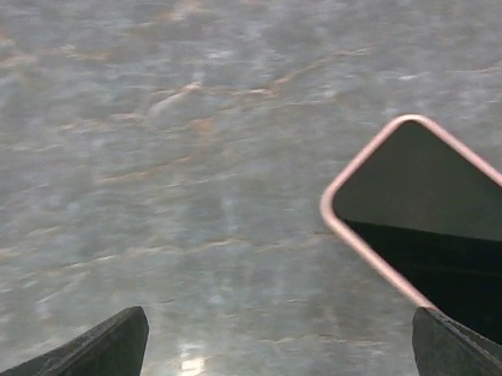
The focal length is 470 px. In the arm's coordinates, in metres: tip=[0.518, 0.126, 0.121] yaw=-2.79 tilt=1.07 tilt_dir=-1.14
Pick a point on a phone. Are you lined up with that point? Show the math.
Phone: pixel (435, 218)
Spot straight below the gripper: (307, 332)
Gap right in the image: about 0.067 m
Gap up in the image: about 0.056 m
Image right, in the arm's axes = (cos(yaw), sin(yaw)) = (cos(-2.79), sin(-2.79)) = (-0.939, -0.344)
Image up, in the arm's axes = (-sin(yaw), cos(yaw)) = (0.344, -0.939)
Move = gap right * image right + gap up * image up = 0.067 * (-0.939, -0.344) + 0.056 * (0.344, -0.939) = (-0.044, -0.076) m
Target = tip + move = (0.518, 0.126) + (-0.044, -0.076) = (0.474, 0.050) m
Length of the move = sqrt((-0.044)^2 + (-0.076)^2) = 0.088 m
Lined up (within 0.02 m)? 0.088 >= 0.02, so no
